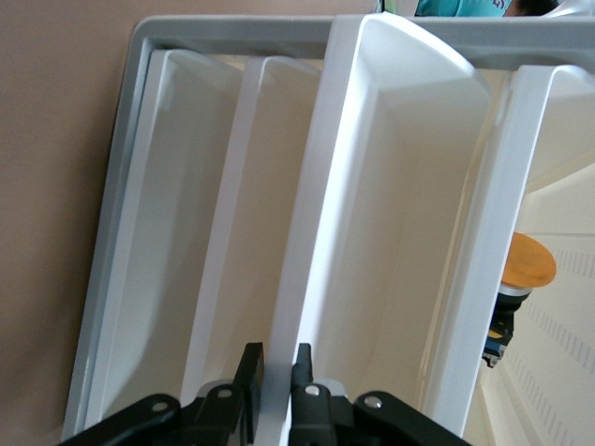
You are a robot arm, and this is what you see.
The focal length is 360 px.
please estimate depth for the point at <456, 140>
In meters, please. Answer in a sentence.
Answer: In camera coordinates, the point at <456, 140> has a depth of 0.241 m.
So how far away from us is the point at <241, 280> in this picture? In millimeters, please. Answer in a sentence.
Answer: The point at <241, 280> sits 219 mm from the camera.
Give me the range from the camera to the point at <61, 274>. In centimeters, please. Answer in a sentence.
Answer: The point at <61, 274> is at a depth of 21.5 cm.
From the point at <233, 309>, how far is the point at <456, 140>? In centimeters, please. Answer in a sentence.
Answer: The distance of the point at <233, 309> from the point at <456, 140> is about 18.2 cm.
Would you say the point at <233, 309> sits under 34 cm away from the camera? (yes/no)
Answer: Yes
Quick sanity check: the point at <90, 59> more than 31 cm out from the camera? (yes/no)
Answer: No
